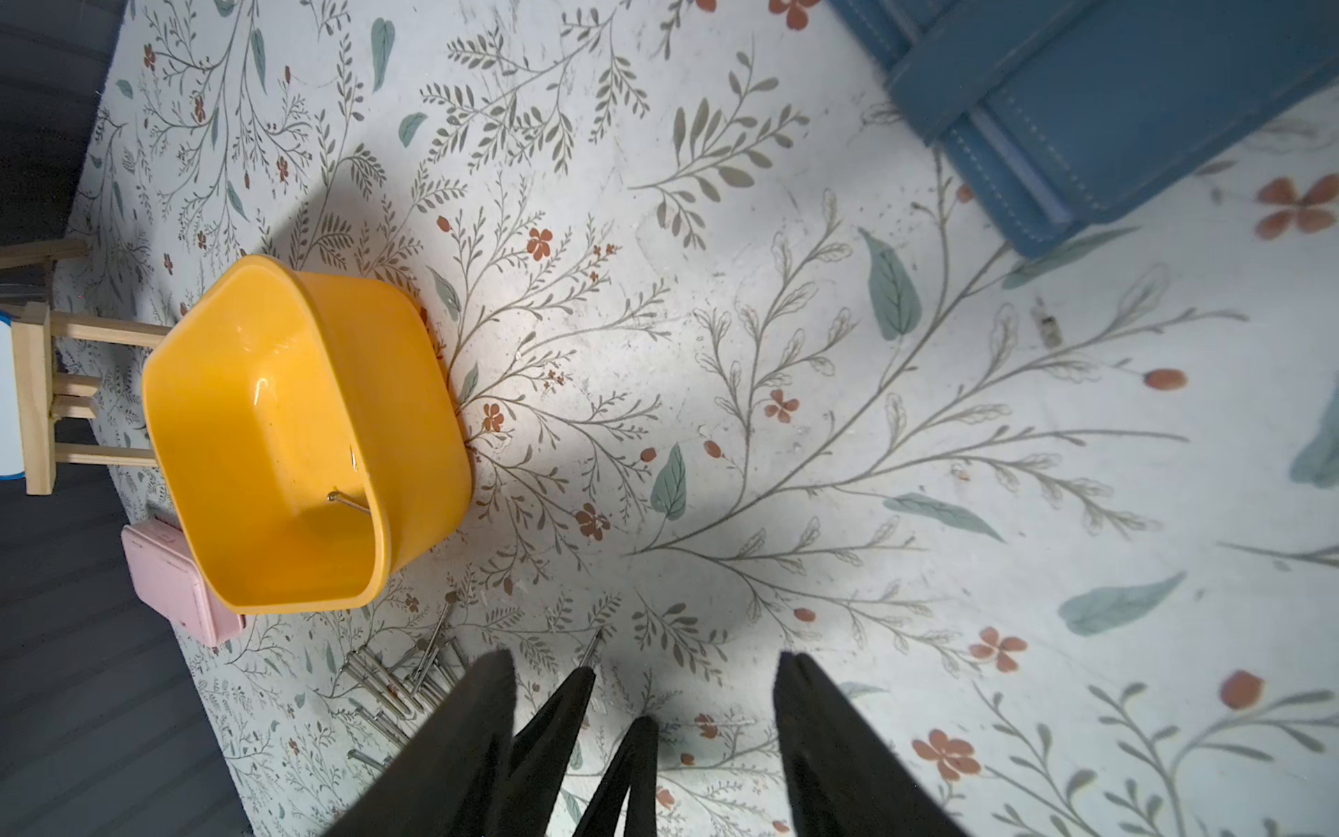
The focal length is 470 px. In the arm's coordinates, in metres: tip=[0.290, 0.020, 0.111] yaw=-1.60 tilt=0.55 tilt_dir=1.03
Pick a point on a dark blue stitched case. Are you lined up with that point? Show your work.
Dark blue stitched case: at (1124, 109)
Spot straight below the gripper: (780, 497)
Offset right in the image ≈ 0.078 m
Offset up in the image ≈ 0.112 m
Image right, in the arm's axes = (cos(yaw), sin(yaw)) = (cos(-1.60), sin(-1.60)) = (-0.029, -1.000)
Image up, in the arm's axes = (-sin(yaw), cos(yaw)) = (1.000, -0.029)
Move = offset right · image right + offset up · image up = 0.078 · (-0.029, -1.000) + 0.112 · (1.000, -0.029) = (0.110, -0.081) m
Goal = tip + move = (0.290, 0.020) + (0.110, -0.081) = (0.400, -0.061) m
Distance to move = √(0.110² + (-0.081)²) = 0.137 m
Lined up (within 0.02 m)? 0.137 ≥ 0.02, so no
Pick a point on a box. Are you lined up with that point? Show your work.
Box: at (291, 434)
Spot straight below the gripper: (780, 497)
Offset right in the image ≈ -0.366 m
Offset up in the image ≈ -0.021 m, ignoring height (the point only appears above the landing spot because of the viewpoint)
Image right, in the arm's axes = (cos(yaw), sin(yaw)) = (cos(-1.60), sin(-1.60)) = (-0.029, -1.000)
Image up, in the arm's axes = (-sin(yaw), cos(yaw)) = (1.000, -0.029)
Move = offset right · image right + offset up · image up = -0.366 · (-0.029, -1.000) + (-0.021) · (1.000, -0.029) = (-0.010, 0.367) m
Goal = tip + move = (0.290, 0.020) + (-0.010, 0.367) = (0.280, 0.387) m
Distance to move = √((-0.010)² + 0.367²) = 0.367 m
Lined up (within 0.02 m)? 0.367 ≥ 0.02, so no
